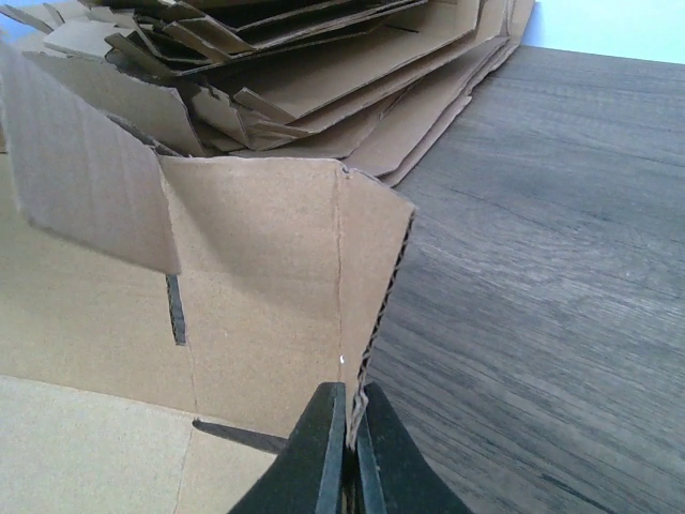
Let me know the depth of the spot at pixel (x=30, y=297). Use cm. 15.1
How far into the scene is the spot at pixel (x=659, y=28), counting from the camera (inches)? 15.1
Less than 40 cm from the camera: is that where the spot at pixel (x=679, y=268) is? yes
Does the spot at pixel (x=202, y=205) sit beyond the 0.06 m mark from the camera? yes
